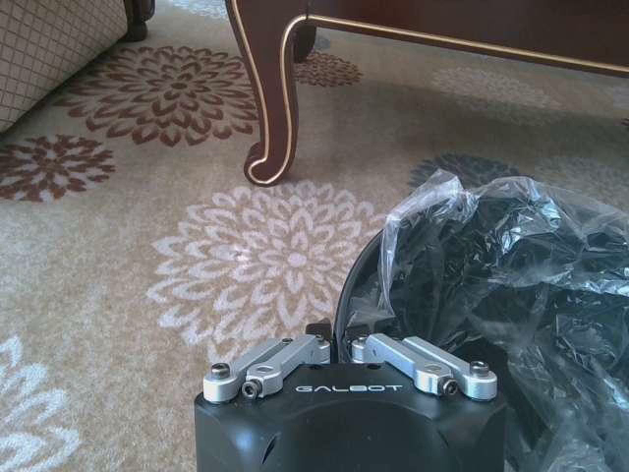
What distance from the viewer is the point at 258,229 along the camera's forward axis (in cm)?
68.1

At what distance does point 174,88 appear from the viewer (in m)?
1.021

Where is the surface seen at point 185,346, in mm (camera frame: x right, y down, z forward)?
(-171, 136, 505)

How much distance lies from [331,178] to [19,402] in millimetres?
621

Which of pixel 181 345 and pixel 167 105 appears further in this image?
pixel 167 105

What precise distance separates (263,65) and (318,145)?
12.56 inches

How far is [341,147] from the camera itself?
923mm

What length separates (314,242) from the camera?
26.70 inches

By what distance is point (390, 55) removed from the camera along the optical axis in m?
1.458

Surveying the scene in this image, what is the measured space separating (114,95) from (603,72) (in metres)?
1.010

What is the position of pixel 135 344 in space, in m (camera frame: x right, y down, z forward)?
(-0.234, 0.132, 0.497)

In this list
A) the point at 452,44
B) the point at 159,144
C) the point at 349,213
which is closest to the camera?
the point at 452,44

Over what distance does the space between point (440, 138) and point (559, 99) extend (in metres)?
0.671

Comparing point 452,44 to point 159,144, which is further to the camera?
point 159,144

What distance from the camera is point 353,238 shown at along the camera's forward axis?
70.0 cm

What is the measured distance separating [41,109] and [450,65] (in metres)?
1.335

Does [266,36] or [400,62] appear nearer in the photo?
[266,36]

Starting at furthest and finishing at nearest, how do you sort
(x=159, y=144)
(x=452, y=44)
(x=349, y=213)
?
(x=159, y=144) > (x=349, y=213) > (x=452, y=44)

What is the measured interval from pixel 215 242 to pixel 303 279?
16.1cm

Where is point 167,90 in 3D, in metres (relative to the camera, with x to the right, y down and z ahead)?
(-0.388, -0.393, 1.002)

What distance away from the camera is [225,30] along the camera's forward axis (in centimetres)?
138.5

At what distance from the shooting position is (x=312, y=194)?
0.774 m

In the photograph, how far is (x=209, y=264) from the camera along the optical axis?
61.1 cm
